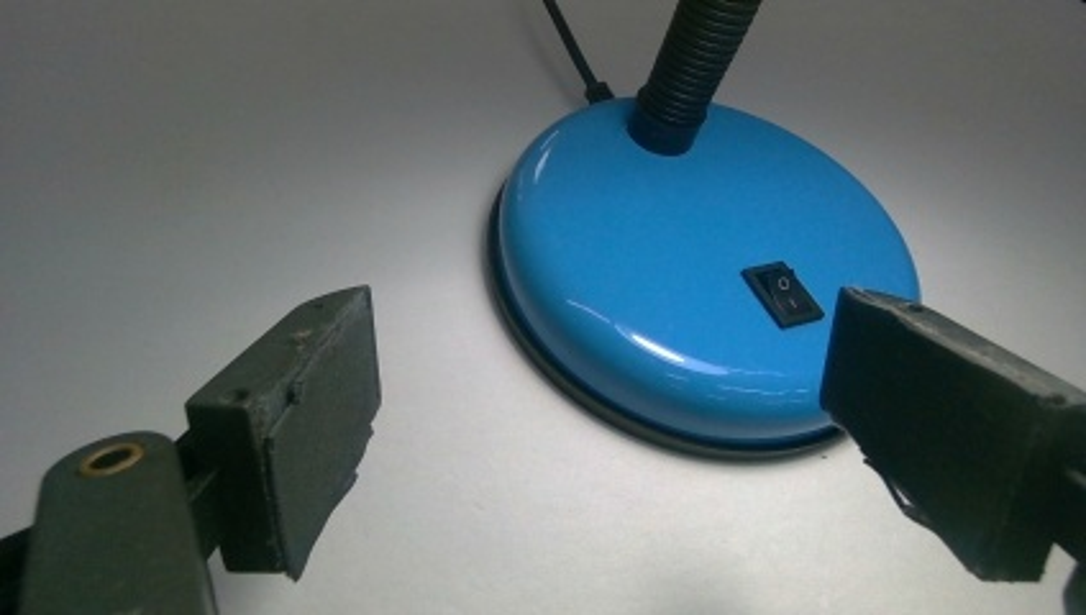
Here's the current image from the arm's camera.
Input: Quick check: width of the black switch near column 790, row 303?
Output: 19 millimetres
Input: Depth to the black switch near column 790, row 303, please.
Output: 154 millimetres
